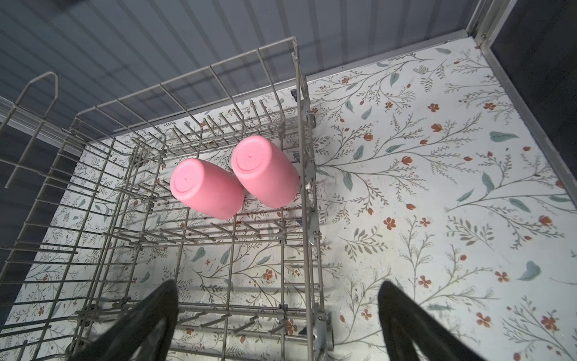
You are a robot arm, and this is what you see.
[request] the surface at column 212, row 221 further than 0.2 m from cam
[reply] Yes
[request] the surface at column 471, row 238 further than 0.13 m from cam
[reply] Yes
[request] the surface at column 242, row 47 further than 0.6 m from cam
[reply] No
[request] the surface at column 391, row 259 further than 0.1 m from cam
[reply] Yes
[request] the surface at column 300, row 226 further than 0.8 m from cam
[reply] No
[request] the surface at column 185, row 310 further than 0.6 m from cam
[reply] No
